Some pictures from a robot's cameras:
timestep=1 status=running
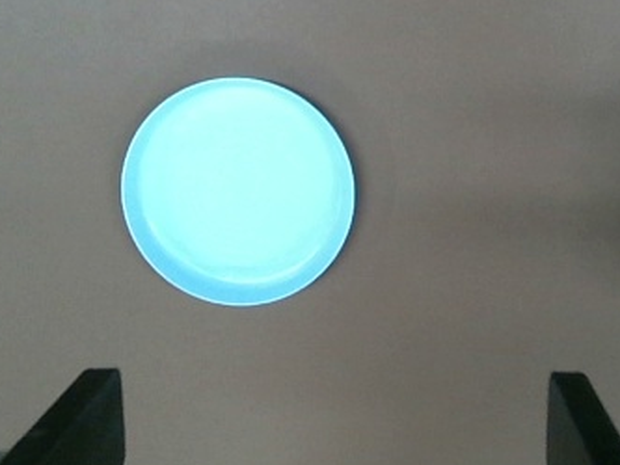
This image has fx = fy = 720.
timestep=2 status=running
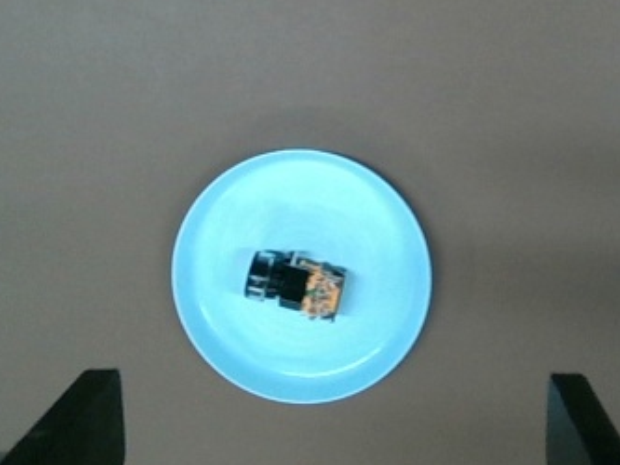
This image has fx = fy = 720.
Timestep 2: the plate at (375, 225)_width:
0.19 m
